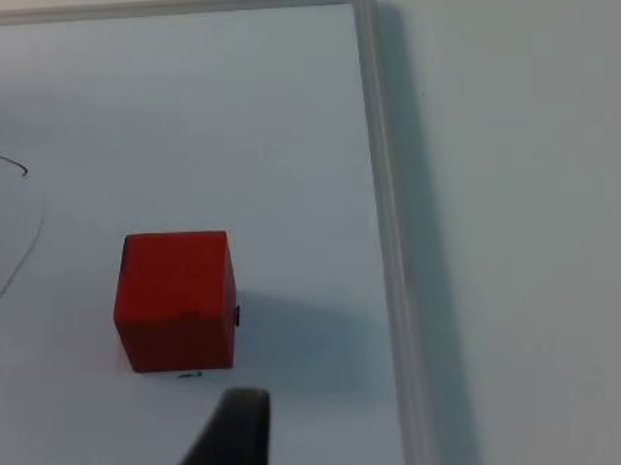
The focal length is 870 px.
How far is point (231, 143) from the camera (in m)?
0.530
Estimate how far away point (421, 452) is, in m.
0.394
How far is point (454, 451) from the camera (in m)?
0.399
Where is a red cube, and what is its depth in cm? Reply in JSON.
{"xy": [178, 298], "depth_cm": 38.9}
